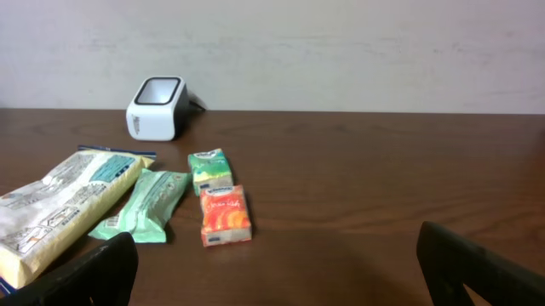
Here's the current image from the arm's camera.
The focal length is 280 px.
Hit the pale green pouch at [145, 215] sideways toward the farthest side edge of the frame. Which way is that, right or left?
right

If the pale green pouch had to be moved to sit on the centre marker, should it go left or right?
right

